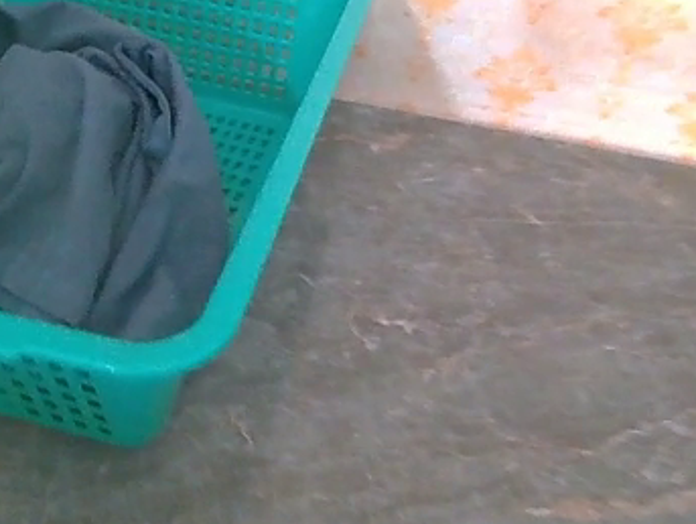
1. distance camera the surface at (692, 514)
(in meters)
0.371
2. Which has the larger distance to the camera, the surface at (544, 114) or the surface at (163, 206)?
surface at (544, 114)
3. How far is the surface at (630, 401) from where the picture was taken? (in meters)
0.415
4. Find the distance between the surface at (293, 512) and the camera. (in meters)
0.341
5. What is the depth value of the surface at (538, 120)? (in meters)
0.596
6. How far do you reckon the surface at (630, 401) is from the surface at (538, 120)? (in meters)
0.253
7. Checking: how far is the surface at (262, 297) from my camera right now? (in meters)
0.430
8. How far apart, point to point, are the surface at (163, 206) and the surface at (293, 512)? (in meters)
0.157
